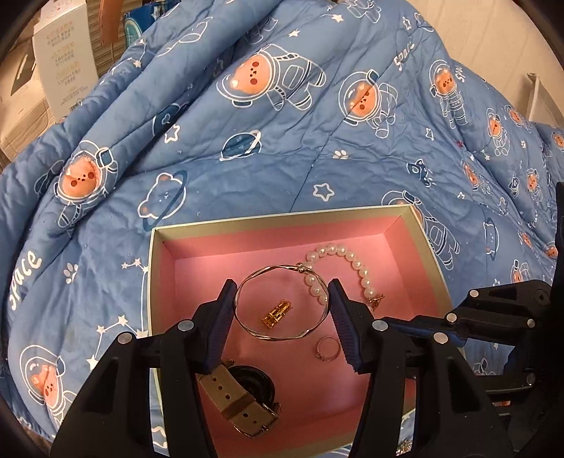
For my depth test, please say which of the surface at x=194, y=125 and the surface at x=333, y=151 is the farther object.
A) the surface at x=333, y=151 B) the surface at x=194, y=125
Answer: A) the surface at x=333, y=151
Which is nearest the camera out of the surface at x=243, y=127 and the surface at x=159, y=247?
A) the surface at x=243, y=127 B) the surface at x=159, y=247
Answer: B) the surface at x=159, y=247
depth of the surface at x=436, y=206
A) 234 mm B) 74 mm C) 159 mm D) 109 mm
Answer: A) 234 mm
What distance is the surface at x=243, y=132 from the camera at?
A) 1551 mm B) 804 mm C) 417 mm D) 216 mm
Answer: D) 216 mm
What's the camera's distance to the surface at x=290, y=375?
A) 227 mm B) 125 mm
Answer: B) 125 mm
